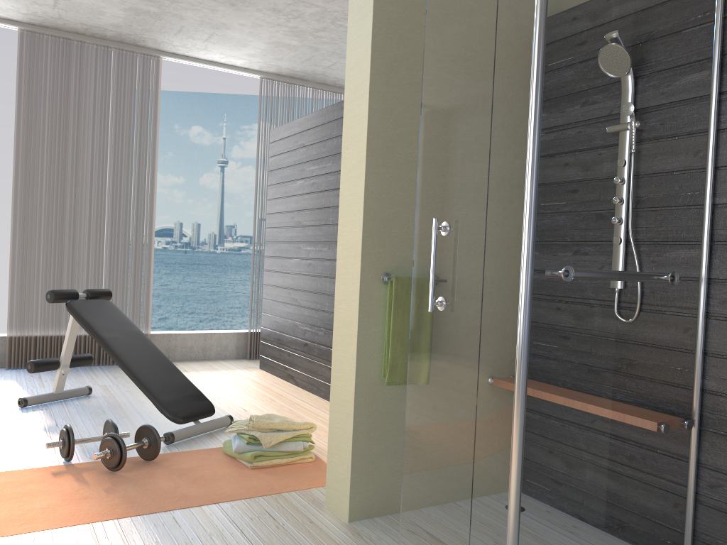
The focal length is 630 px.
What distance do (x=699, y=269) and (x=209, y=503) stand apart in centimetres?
204

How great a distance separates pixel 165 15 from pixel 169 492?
140 inches

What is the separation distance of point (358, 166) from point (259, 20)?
2776 millimetres

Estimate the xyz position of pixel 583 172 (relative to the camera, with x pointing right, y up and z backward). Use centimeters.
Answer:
(63, 29, -180)

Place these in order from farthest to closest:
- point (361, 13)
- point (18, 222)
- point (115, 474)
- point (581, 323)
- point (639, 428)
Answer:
point (18, 222) > point (115, 474) > point (361, 13) > point (639, 428) > point (581, 323)

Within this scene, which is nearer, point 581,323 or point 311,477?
point 581,323

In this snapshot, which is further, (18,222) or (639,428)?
(18,222)

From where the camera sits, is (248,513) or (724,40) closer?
(724,40)

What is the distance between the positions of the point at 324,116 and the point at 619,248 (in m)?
3.20

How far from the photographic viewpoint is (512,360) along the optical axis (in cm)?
174

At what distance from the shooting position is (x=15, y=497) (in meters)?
2.53

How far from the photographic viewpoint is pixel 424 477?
2.07 m

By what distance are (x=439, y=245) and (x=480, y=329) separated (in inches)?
13.1

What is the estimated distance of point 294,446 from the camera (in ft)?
10.1

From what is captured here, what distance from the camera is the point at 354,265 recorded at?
8.07ft

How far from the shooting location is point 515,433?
5.65ft

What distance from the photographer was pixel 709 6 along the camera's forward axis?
2071 mm

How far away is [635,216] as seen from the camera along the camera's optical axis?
192 centimetres

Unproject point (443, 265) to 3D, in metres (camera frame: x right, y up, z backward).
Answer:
(0.26, 0.02, -2.02)

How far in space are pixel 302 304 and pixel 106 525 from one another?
8.96ft

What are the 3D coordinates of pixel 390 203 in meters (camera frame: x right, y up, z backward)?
(0.10, 0.27, -2.48)

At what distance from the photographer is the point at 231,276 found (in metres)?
34.8

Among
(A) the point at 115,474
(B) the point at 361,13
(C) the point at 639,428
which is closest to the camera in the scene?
(C) the point at 639,428
